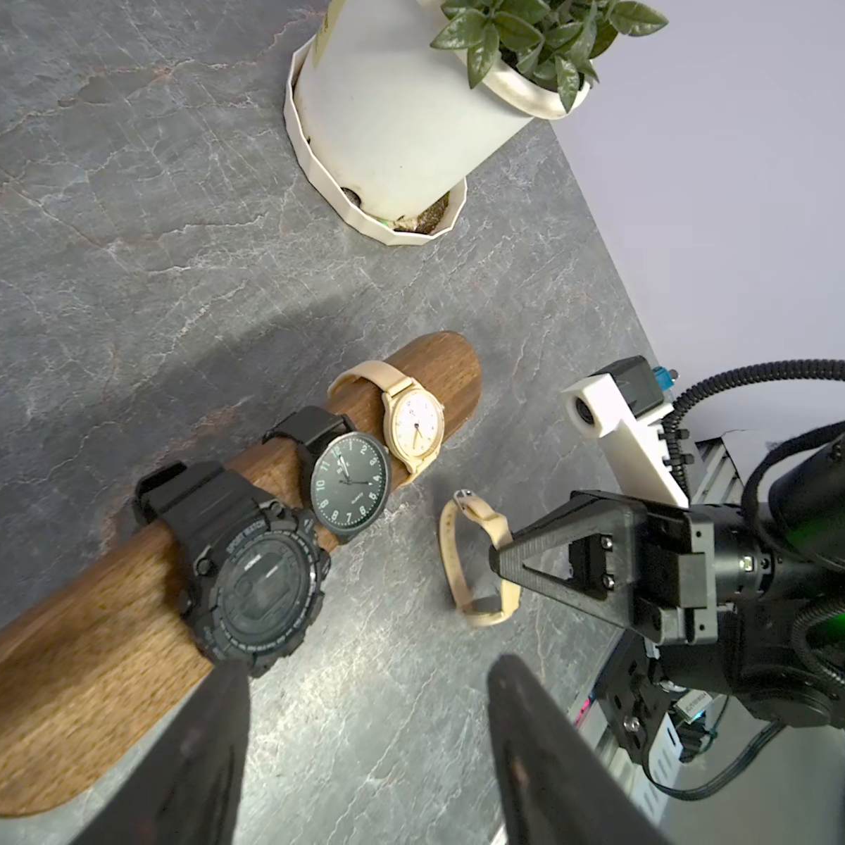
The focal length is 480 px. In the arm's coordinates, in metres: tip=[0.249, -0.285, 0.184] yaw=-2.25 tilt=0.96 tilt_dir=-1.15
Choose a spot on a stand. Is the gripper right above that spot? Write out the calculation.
Stand: at (87, 658)
Where the gripper would land: (169, 637)
Error right in the image ≈ -0.041 m
Error up in the image ≈ 0.000 m
Image right, in the arm's axes = (cos(yaw), sin(yaw)) = (cos(-2.25), sin(-2.25)) = (-0.628, -0.778)
Image up, in the arm's axes = (-sin(yaw), cos(yaw)) = (0.778, -0.628)
Move = error right × image right + error up × image up = -0.041 × (-0.628, -0.778) + 0.000 × (0.778, -0.628) = (0.026, 0.032) m
Goal = tip + move = (0.249, -0.285) + (0.026, 0.032) = (0.275, -0.253) m
Length of the move = √(0.026² + 0.032²) = 0.041 m
Lined up (within 0.02 m)? 0.041 ≥ 0.02, so no
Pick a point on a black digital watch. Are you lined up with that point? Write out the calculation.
Black digital watch: at (258, 579)
Where the gripper would land: (169, 637)
Error right in the image ≈ 0.004 m
Error up in the image ≈ 0.022 m
Image right, in the arm's axes = (cos(yaw), sin(yaw)) = (cos(-2.25), sin(-2.25)) = (-0.628, -0.778)
Image up, in the arm's axes = (-sin(yaw), cos(yaw)) = (0.778, -0.628)
Move = error right × image right + error up × image up = 0.004 × (-0.628, -0.778) + 0.022 × (0.778, -0.628) = (0.015, -0.017) m
Goal = tip + move = (0.249, -0.285) + (0.015, -0.017) = (0.264, -0.302) m
Length of the move = √(0.015² + (-0.017)²) = 0.023 m
Lined up (within 0.02 m)? 0.023 ≥ 0.02, so no
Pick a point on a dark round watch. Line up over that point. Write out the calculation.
Dark round watch: at (348, 481)
Where the gripper would land: (169, 637)
Error right in the image ≈ 0.043 m
Error up in the image ≈ 0.059 m
Image right, in the arm's axes = (cos(yaw), sin(yaw)) = (cos(-2.25), sin(-2.25)) = (-0.628, -0.778)
Image up, in the arm's axes = (-sin(yaw), cos(yaw)) = (0.778, -0.628)
Move = error right × image right + error up × image up = 0.043 × (-0.628, -0.778) + 0.059 × (0.778, -0.628) = (0.019, -0.071) m
Goal = tip + move = (0.249, -0.285) + (0.019, -0.071) = (0.268, -0.356) m
Length of the move = √(0.019² + (-0.071)²) = 0.073 m
Lined up before moving (within 0.02 m)? 0.073 ≥ 0.02, so no
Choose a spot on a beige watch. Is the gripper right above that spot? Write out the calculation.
Beige watch: at (412, 428)
Where the gripper would land: (169, 637)
Error right in the image ≈ 0.075 m
Error up in the image ≈ 0.085 m
Image right, in the arm's axes = (cos(yaw), sin(yaw)) = (cos(-2.25), sin(-2.25)) = (-0.628, -0.778)
Image up, in the arm's axes = (-sin(yaw), cos(yaw)) = (0.778, -0.628)
Move = error right × image right + error up × image up = 0.075 × (-0.628, -0.778) + 0.085 × (0.778, -0.628) = (0.019, -0.112) m
Goal = tip + move = (0.249, -0.285) + (0.019, -0.112) = (0.268, -0.397) m
Length of the move = √(0.019² + (-0.112)²) = 0.114 m
Lined up (within 0.02 m)? 0.114 ≥ 0.02, so no
